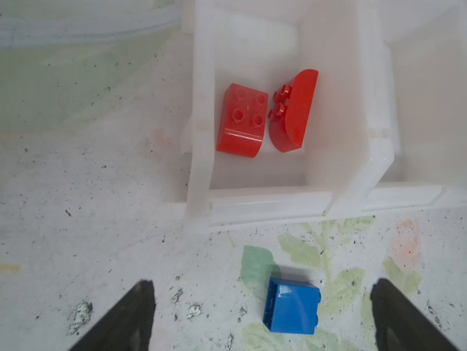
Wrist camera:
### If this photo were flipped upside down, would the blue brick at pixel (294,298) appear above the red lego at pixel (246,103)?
yes

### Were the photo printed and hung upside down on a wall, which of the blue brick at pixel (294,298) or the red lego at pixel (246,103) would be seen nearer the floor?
the red lego

